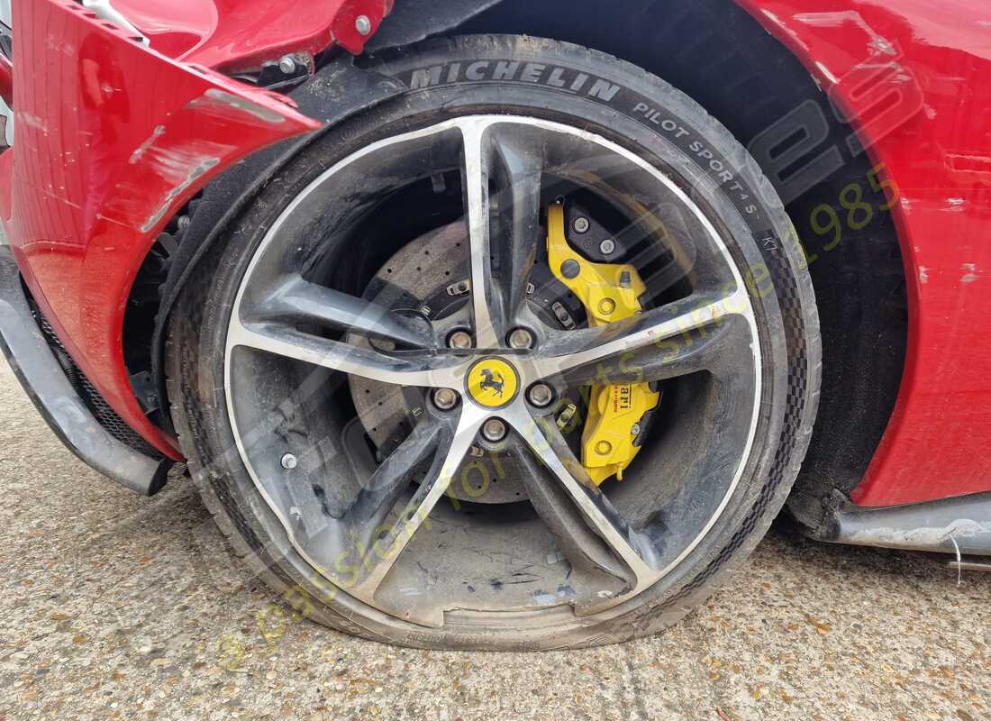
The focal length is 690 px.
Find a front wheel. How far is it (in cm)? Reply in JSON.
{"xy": [499, 358], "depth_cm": 69.5}
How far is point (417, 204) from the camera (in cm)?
82.9
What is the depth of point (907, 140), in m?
0.617
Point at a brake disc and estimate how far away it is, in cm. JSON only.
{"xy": [449, 312], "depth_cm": 77.0}
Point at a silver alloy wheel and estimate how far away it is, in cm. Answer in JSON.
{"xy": [491, 325], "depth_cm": 68.0}
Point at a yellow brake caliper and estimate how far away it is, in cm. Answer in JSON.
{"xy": [603, 309], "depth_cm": 75.8}
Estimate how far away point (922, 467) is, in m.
0.740
